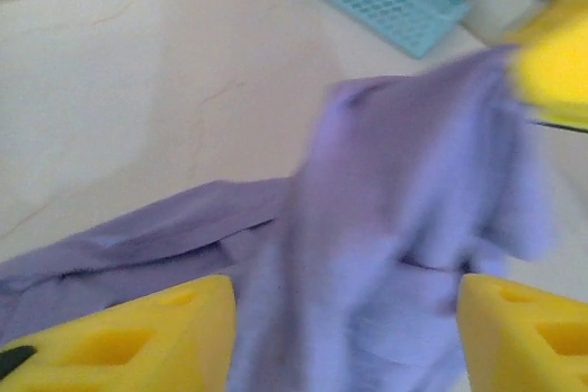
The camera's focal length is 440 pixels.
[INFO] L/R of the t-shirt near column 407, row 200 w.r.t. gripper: right
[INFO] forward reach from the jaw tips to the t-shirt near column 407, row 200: 46 millimeters
